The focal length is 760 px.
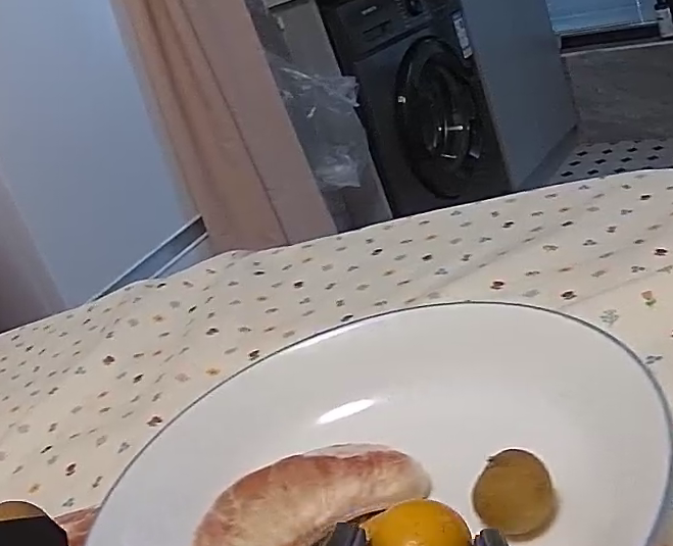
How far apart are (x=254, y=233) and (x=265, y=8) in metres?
0.50

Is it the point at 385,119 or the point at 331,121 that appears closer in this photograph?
the point at 331,121

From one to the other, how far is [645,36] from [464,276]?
2.48 metres

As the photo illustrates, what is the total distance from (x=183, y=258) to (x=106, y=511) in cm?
107.3

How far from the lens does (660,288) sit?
12.58 inches

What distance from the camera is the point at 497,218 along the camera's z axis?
0.49m

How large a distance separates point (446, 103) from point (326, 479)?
5.967 feet

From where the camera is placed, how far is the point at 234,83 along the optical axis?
4.386 ft

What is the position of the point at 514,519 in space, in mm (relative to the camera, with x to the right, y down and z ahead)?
(54, 76, 223)

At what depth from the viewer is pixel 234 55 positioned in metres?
1.33

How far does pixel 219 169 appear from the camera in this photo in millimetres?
1341

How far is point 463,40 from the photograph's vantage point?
2.07 m

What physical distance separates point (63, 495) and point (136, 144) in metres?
0.96

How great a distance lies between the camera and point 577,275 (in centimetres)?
38.4

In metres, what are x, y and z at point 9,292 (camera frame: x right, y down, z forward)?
(-0.538, 0.020, 1.173)

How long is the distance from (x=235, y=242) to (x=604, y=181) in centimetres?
95.3

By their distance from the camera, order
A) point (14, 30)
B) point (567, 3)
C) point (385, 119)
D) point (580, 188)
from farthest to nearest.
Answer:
point (567, 3)
point (385, 119)
point (14, 30)
point (580, 188)

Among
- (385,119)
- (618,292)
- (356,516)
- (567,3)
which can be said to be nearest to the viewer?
(356,516)

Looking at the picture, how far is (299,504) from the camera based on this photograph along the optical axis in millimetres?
263

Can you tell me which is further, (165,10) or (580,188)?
(165,10)

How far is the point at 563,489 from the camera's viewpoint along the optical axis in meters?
0.23

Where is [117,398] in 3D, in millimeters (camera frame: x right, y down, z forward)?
(-135, 74, 449)

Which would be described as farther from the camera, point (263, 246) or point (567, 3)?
point (567, 3)
